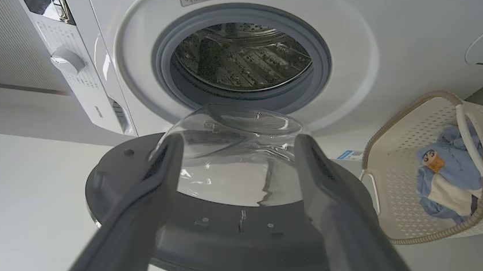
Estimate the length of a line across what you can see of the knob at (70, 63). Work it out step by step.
True span ~ 5.4 cm
Opposite edges: (55, 51), (79, 71)
Apparent span = sqrt((79 - 55)**2 + (71 - 51)**2) = 31 px
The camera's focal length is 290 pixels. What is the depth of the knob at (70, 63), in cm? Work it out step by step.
Distance = focal length * true span / apparent span = 290 * 5.4 / 31 = 50.5 cm
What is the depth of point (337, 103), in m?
0.581
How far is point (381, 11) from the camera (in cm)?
36.5
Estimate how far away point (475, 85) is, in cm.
47.6
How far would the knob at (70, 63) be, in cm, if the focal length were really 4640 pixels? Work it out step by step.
Distance = focal length * true span / apparent span = 4640 * 5.4 / 31 = 808.3 cm
